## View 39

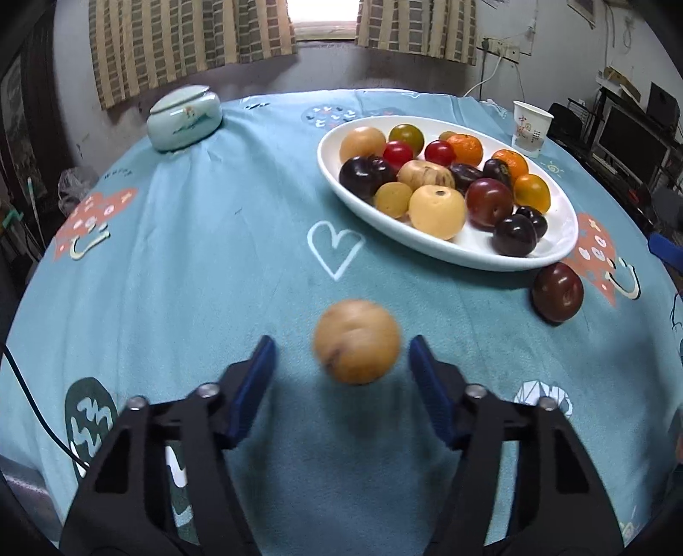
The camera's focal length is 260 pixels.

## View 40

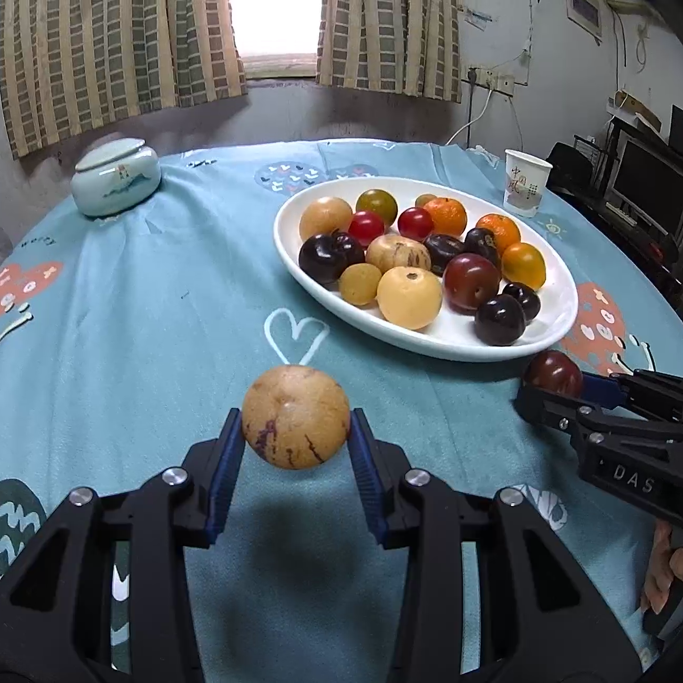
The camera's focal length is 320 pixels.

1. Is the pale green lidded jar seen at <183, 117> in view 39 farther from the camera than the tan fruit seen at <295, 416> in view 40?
Yes.
